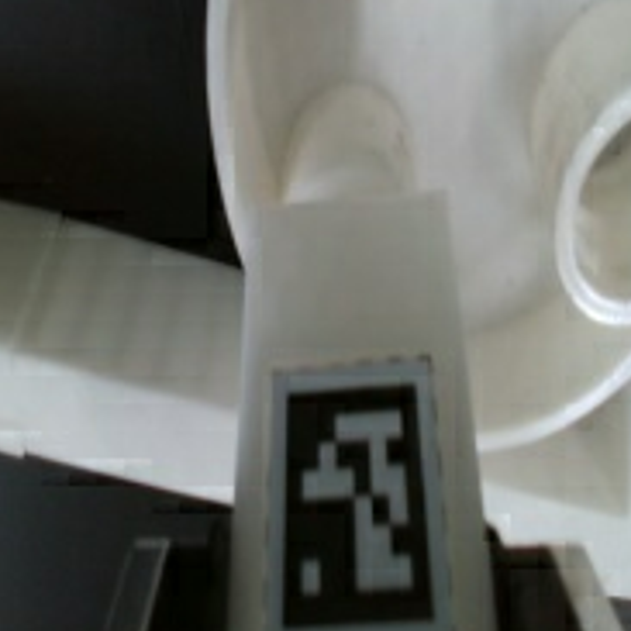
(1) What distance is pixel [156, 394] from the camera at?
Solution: 5.1 inches
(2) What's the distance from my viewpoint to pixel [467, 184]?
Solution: 5.0 inches
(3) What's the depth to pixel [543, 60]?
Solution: 4.5 inches
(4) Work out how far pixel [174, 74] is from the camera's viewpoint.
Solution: 5.1 inches
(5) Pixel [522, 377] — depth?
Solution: 5.2 inches
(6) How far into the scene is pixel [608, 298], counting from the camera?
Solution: 4.4 inches
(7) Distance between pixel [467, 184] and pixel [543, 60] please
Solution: 0.9 inches
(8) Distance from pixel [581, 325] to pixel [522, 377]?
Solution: 0.6 inches
